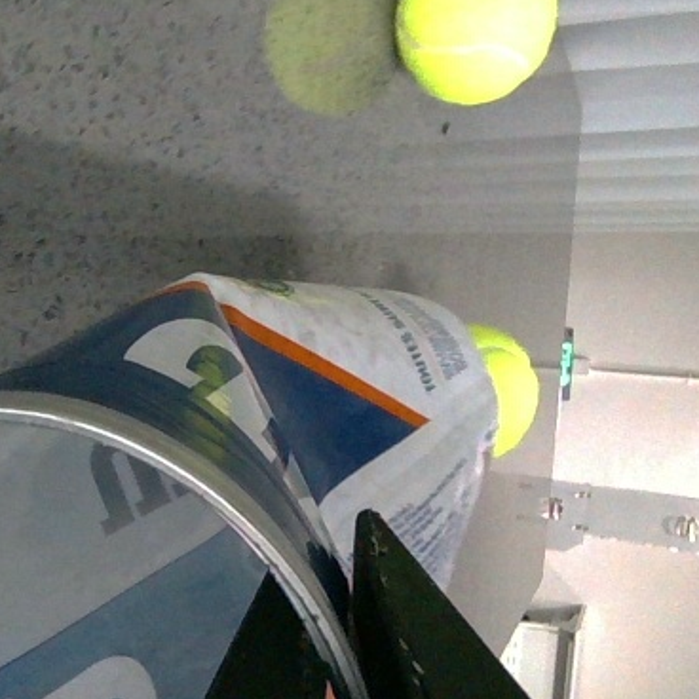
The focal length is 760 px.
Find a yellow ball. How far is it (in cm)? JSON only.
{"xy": [479, 0], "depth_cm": 29.9}
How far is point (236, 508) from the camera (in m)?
0.07
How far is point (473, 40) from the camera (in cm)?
30.5
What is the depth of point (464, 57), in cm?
31.1
